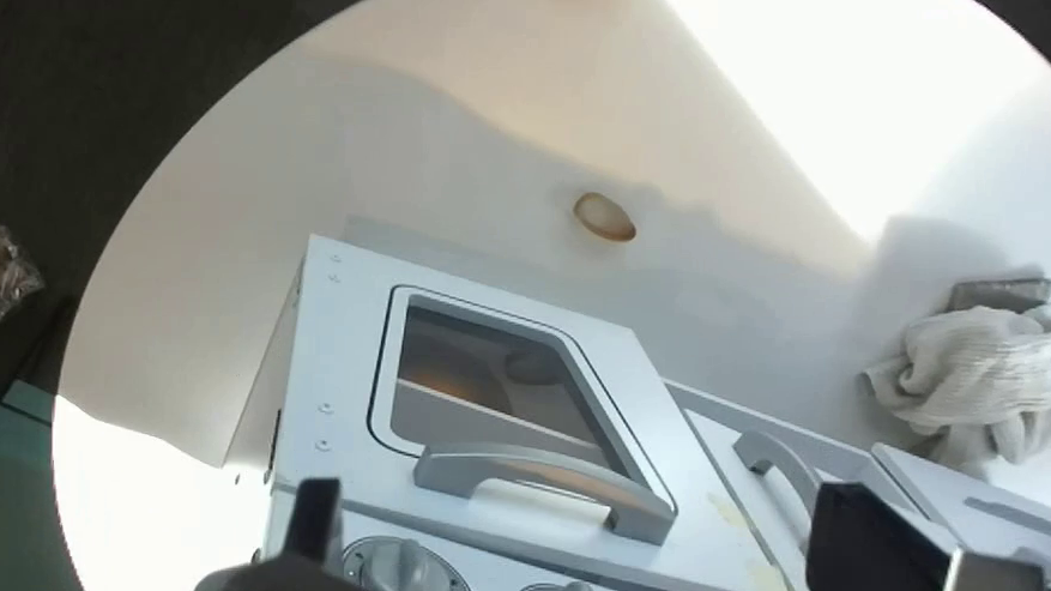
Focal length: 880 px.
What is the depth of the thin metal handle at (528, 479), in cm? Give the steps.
True span ≈ 12.5 cm
Edges: (422, 454), (675, 515)
Apparent span = √((675 - 422)² + (515 - 454)²) = 260 px
Depth = focal length · true span / apparent span = 880 · 12.5 / 260 = 42.3 cm
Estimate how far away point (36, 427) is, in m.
1.185
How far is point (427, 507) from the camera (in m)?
0.378
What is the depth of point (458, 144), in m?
0.647
